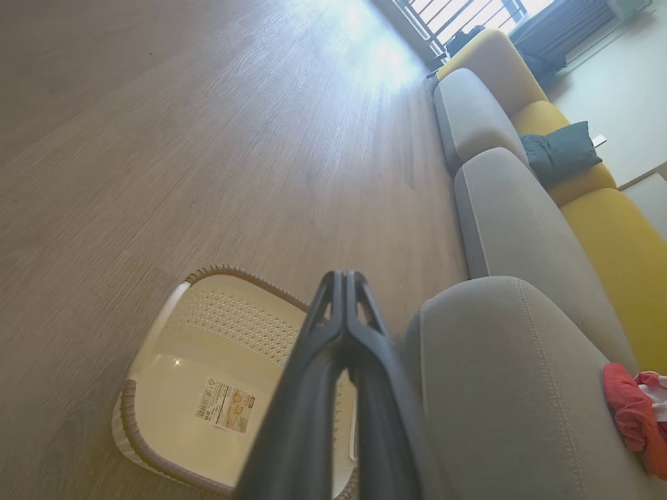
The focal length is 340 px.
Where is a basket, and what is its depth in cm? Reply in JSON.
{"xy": [189, 369], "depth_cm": 47.2}
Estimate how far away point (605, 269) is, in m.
1.443
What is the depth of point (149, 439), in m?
0.396
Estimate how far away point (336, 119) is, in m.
1.239
